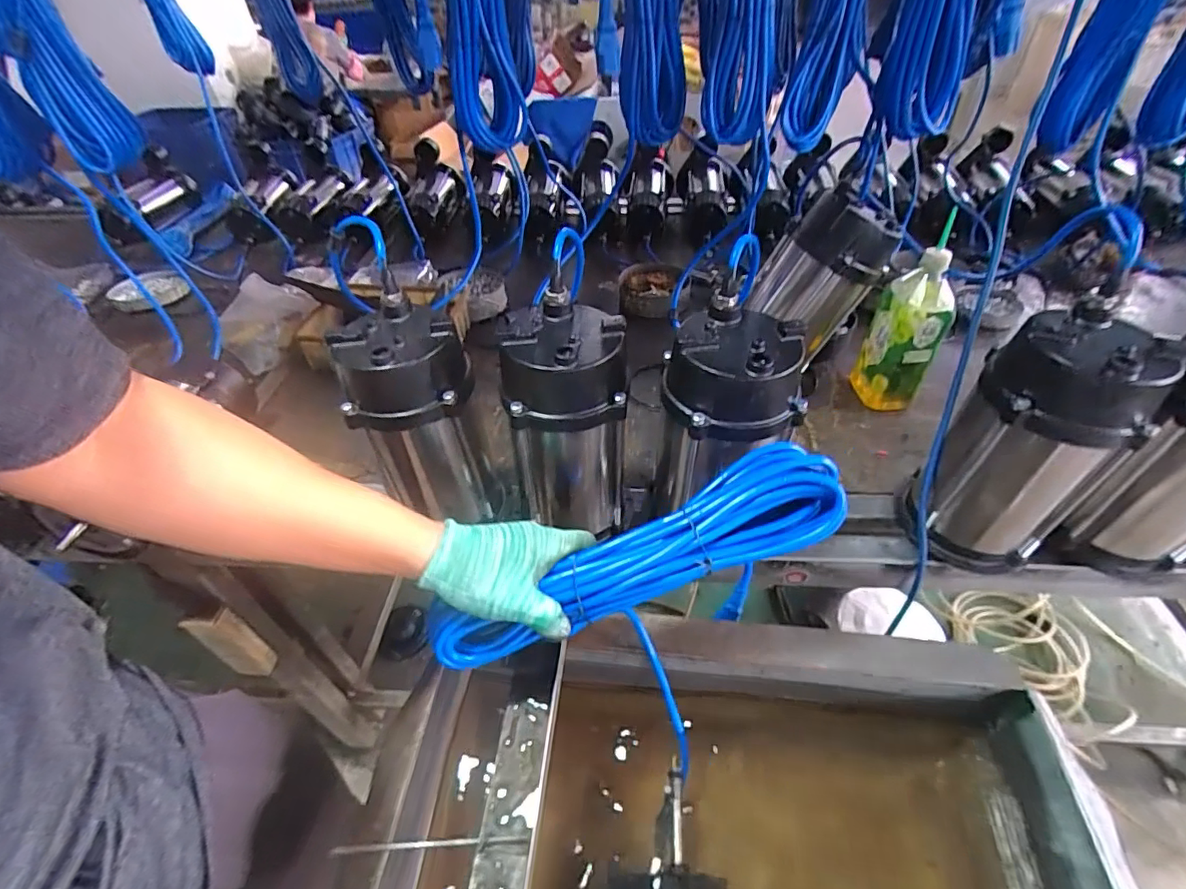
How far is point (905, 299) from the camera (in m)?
0.685
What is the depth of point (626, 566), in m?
0.424
